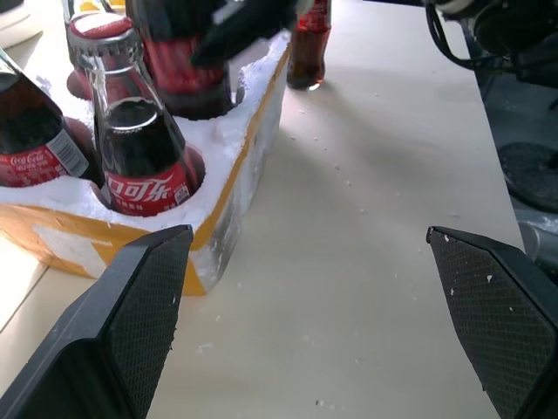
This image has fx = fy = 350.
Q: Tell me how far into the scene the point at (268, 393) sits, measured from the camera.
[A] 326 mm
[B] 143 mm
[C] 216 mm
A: C
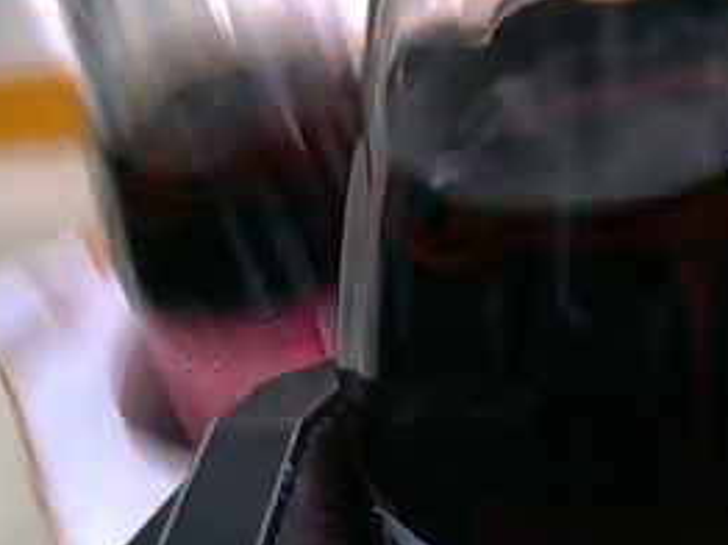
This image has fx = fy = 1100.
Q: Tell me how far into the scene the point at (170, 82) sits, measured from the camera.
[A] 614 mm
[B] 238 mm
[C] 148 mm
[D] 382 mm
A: C
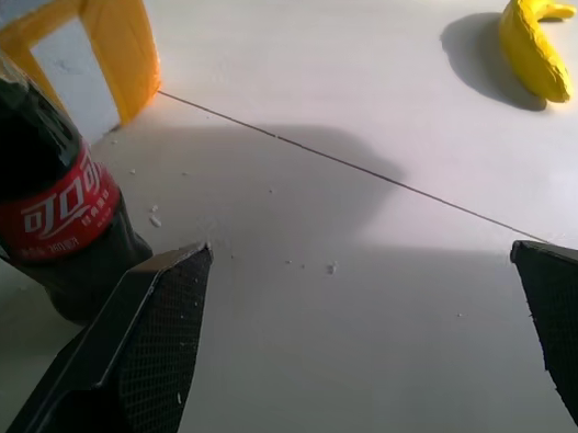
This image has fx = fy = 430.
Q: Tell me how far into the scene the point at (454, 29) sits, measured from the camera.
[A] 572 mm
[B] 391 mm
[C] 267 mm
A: B
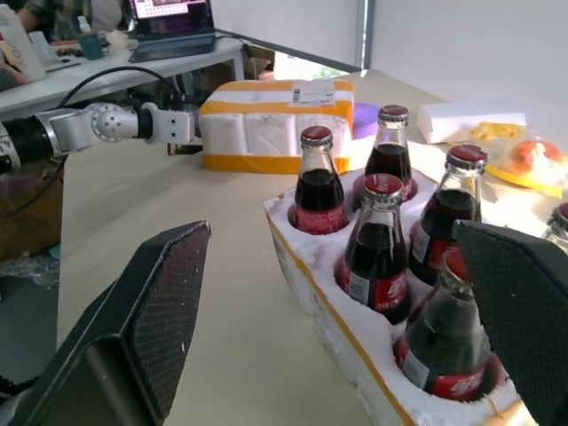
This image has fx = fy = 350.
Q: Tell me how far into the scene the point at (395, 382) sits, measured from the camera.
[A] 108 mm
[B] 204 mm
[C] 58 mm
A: B
